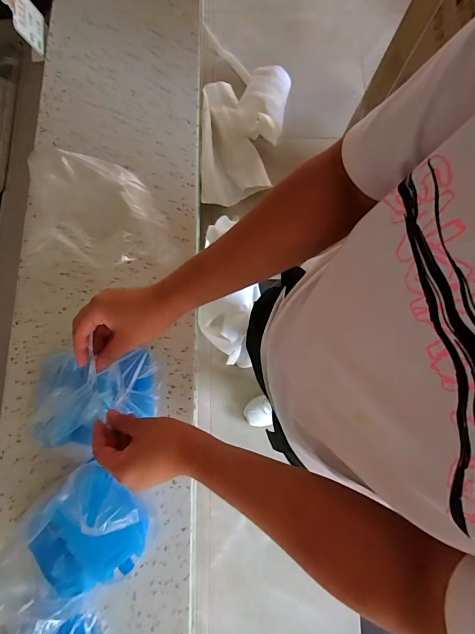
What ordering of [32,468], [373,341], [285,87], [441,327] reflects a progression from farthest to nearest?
[285,87]
[32,468]
[373,341]
[441,327]

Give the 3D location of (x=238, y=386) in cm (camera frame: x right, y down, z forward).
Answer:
(-0.3, 29.8, 146.7)

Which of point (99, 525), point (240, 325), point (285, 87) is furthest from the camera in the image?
point (285, 87)

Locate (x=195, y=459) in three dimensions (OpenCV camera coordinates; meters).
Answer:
(-0.048, 0.158, 0.377)

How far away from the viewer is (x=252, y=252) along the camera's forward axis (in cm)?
38.8

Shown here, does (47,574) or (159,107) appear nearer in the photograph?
(47,574)

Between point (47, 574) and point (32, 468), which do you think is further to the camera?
point (32, 468)

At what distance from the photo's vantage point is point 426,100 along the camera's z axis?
0.267 meters

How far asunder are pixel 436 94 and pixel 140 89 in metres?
0.630

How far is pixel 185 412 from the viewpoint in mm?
555

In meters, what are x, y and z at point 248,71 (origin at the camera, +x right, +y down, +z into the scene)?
(0.052, -1.341, 1.877)

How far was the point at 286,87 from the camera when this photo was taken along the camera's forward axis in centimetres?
166.9

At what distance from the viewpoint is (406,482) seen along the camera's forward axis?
274mm

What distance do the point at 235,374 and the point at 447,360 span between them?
124.4cm

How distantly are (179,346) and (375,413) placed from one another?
349 mm

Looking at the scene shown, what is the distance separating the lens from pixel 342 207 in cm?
36.3

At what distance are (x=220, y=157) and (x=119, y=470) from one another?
1635 mm

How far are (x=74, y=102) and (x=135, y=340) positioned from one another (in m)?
0.582

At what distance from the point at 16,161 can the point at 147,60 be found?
353mm

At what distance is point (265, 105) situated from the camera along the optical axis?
165.3 centimetres

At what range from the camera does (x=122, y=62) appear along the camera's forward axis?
697 millimetres

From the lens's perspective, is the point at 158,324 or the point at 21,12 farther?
the point at 21,12

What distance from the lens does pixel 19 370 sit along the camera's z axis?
0.550 m
